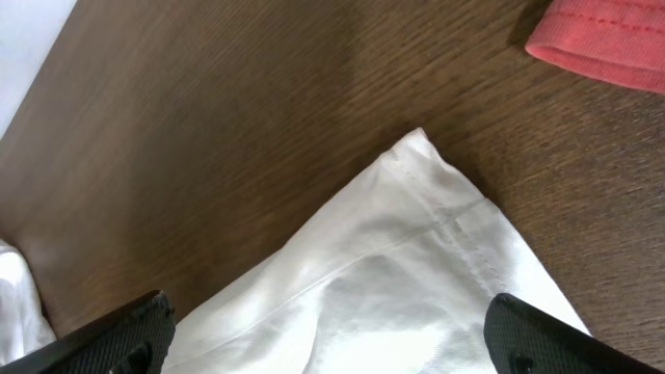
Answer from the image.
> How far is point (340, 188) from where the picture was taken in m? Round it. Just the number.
0.15
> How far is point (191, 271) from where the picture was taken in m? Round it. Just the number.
0.21
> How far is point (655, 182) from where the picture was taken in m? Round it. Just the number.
0.10
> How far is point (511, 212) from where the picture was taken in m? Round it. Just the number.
0.12
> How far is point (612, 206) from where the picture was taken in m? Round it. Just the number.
0.10
